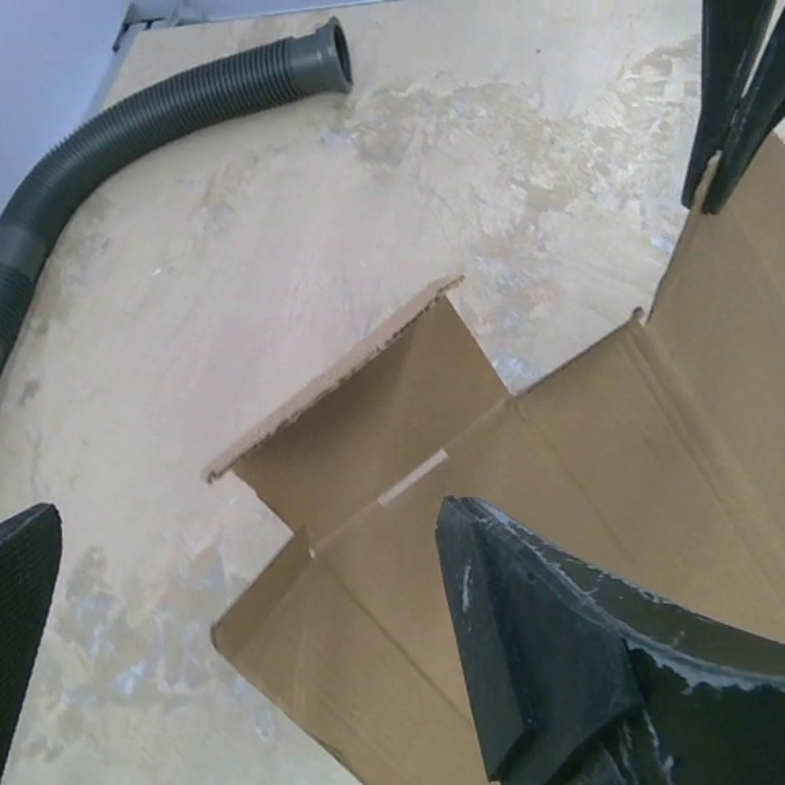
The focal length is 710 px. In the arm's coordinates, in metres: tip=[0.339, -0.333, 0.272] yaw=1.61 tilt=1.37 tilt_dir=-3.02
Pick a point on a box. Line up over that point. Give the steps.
Box: at (736, 457)
Where the gripper would land: (416, 641)
Error right in the picture ≈ 0.124 m
Error up in the picture ≈ 0.055 m
Picture right, in the arm's axes = (cos(yaw), sin(yaw)) = (cos(1.61), sin(1.61)) = (-0.039, 0.999)
Picture up, in the arm's axes = (-sin(yaw), cos(yaw)) = (-0.999, -0.039)
Move = error right × picture right + error up × picture up = 0.124 × (-0.039, 0.999) + 0.055 × (-0.999, -0.039) = (-0.060, 0.122) m
Target = tip + move = (0.339, -0.333) + (-0.060, 0.122) = (0.279, -0.211) m
Distance to move = √((-0.060)² + 0.122²) = 0.136 m
Lined up already (within 0.02 m)? 0.136 ≥ 0.02, so no
